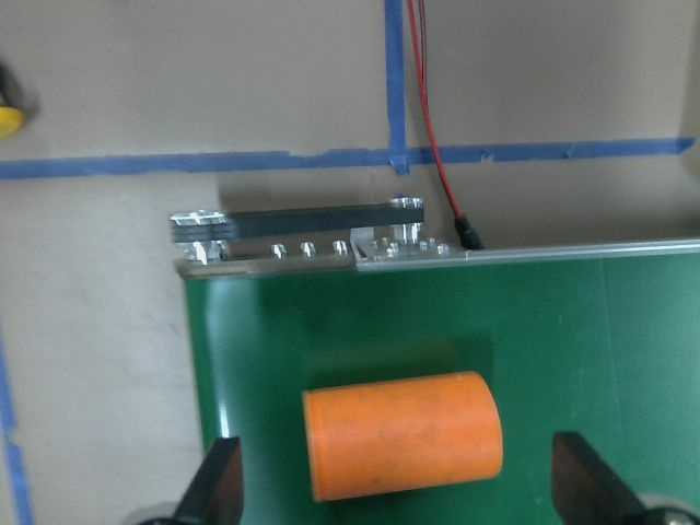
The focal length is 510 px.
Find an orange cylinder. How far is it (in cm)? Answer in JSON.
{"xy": [389, 436], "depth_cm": 21.7}
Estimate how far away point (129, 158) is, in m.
0.280
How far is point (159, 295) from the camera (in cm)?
29.6
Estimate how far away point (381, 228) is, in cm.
26.1
